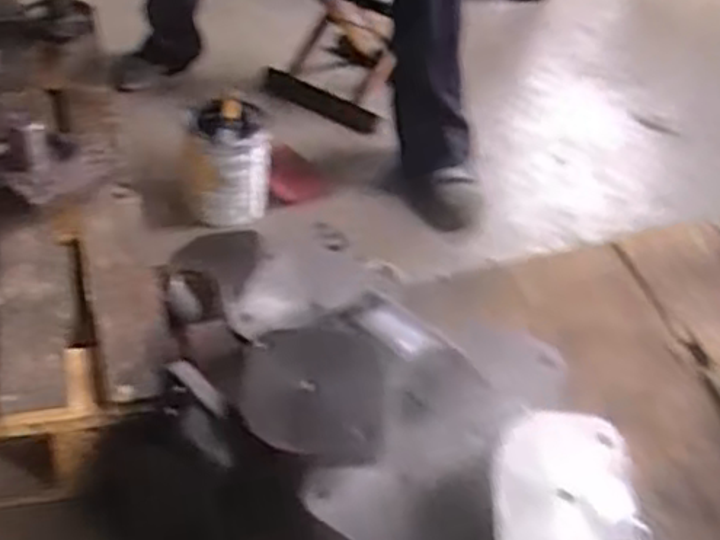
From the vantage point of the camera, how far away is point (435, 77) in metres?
1.527

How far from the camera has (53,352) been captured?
0.946 metres

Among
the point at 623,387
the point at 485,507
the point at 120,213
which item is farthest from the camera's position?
the point at 120,213

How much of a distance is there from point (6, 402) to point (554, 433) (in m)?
0.518

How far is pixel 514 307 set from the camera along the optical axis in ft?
3.608

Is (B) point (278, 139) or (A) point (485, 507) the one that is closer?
(A) point (485, 507)

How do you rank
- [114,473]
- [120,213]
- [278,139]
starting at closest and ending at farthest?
[114,473] → [120,213] → [278,139]

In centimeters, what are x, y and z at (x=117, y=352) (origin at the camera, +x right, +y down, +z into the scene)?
(-25.9, 8.9, 97.2)

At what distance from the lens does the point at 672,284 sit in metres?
1.106

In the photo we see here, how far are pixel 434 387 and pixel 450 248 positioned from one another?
0.665 metres

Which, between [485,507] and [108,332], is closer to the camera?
[485,507]

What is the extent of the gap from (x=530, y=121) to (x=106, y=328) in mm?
1039

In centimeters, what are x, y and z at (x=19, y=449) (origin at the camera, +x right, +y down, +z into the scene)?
(-36.9, 19.5, 98.7)

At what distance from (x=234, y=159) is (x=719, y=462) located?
730 millimetres

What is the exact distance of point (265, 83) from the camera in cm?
176.2

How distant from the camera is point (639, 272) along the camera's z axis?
1.110 metres

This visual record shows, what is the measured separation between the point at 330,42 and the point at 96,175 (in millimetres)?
931

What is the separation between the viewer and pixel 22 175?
1145mm

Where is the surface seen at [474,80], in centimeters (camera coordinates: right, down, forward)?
(21.9, -36.3, 177.7)

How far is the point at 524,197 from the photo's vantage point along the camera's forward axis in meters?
1.583

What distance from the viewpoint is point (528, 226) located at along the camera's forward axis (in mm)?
1535

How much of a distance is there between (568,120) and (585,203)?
0.252m

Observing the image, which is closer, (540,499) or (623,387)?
(540,499)
